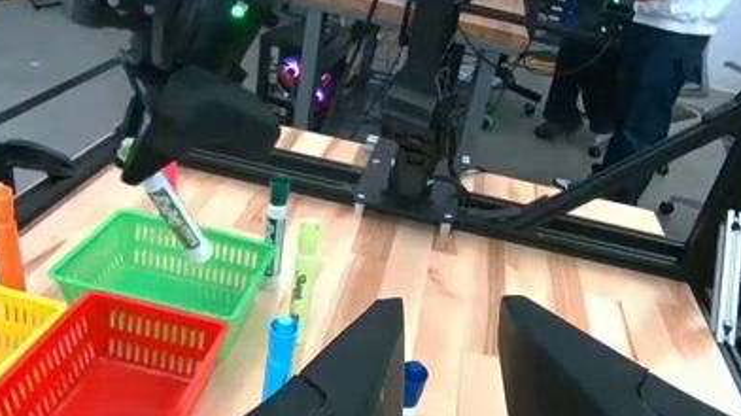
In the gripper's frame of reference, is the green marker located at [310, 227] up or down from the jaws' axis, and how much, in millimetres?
114 down
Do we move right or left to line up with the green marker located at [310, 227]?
left
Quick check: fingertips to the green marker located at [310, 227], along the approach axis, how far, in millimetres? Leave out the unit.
356
